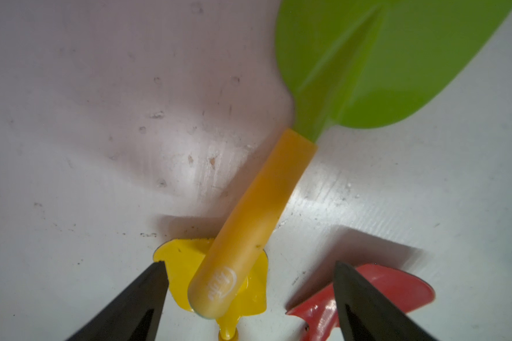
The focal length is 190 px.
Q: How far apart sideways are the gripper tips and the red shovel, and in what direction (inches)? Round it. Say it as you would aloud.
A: right: four inches
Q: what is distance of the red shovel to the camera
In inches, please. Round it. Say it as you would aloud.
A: five inches
